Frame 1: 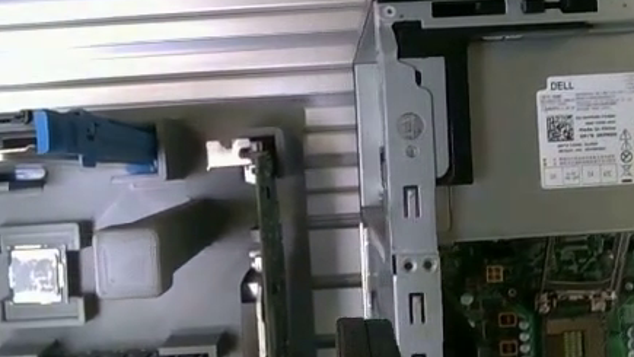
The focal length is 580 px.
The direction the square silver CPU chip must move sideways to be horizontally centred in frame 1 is right.
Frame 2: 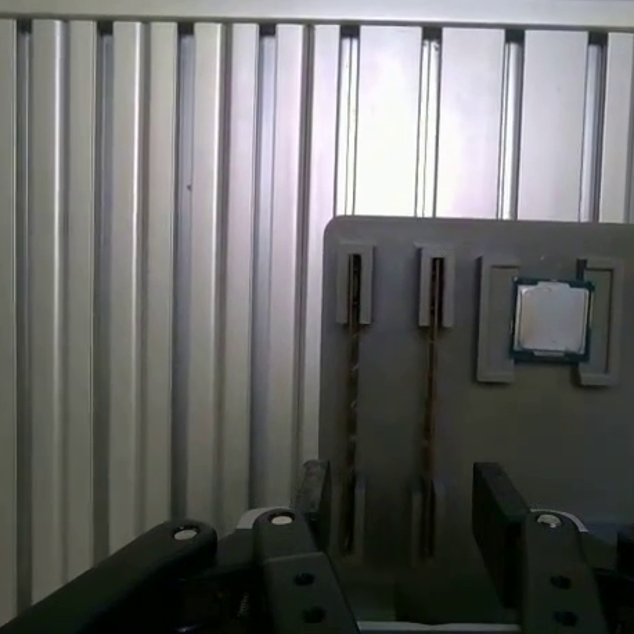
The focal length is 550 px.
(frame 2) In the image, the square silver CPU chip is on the right.
